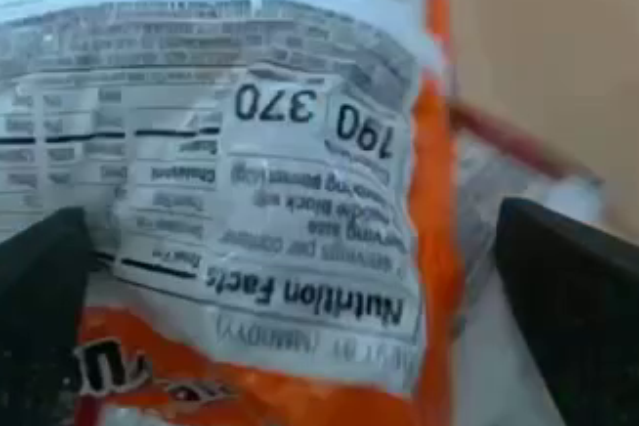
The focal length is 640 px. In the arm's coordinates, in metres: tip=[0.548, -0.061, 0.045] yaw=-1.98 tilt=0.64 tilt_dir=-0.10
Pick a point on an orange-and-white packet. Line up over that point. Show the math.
Orange-and-white packet: pixel (172, 155)
Where the gripper would land: (288, 241)
Error right in the picture ≈ -0.015 m
Error up in the picture ≈ 0.011 m
Picture right, in the arm's axes = (cos(yaw), sin(yaw)) = (cos(-1.98), sin(-1.98)) = (-0.398, -0.917)
Picture up, in the arm's axes = (-sin(yaw), cos(yaw)) = (0.917, -0.398)
Move = error right × picture right + error up × picture up = -0.015 × (-0.398, -0.917) + 0.011 × (0.917, -0.398) = (0.016, 0.009) m
Goal = tip + move = (0.548, -0.061) + (0.016, 0.009) = (0.564, -0.052) m
Distance to move = √(0.016² + 0.009²) = 0.018 m
Lined up already (within 0.02 m)? 0.018 < 0.02, so yes
